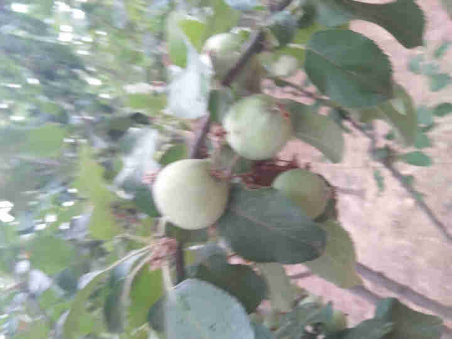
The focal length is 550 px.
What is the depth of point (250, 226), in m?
0.297
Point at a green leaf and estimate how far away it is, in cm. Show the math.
Position in the image: (269, 228)
Endpoints: (226, 210), (322, 249)
Span in pixels = √((322 - 226)² + (249 - 210)²) = 104 px
Physical span ≈ 5.6 cm
Distance from the camera = focal length × physical span / span in pixels = 550 × 5.6 / 104 = 29.6 cm
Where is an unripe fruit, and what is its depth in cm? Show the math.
Position in the image: (190, 194)
Endpoints: (156, 177), (223, 211)
Span in pixels = √((223 - 156)² + (211 - 177)²) = 75 px
Physical span ≈ 4.0 cm
Distance from the camera = focal length × physical span / span in pixels = 550 × 4.0 / 75 = 29.3 cm
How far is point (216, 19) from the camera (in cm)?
31.9
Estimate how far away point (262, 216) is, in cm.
29.4
